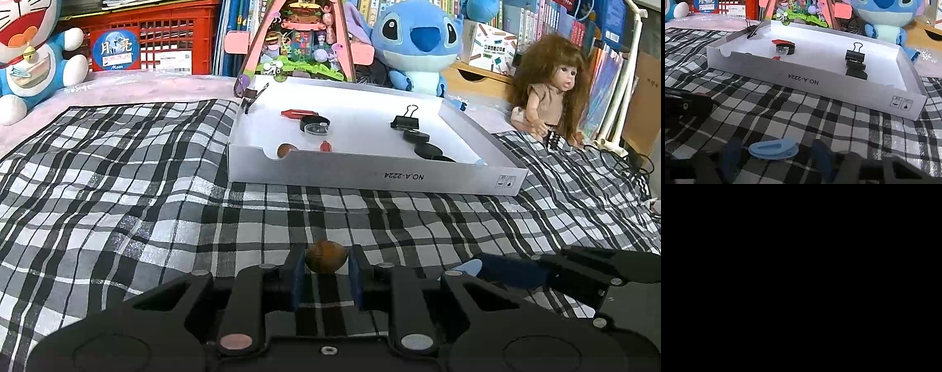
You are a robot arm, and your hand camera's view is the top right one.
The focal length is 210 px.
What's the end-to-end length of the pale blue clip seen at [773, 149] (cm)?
about 4.0 cm
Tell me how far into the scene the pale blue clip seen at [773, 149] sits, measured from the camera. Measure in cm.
about 15.9 cm
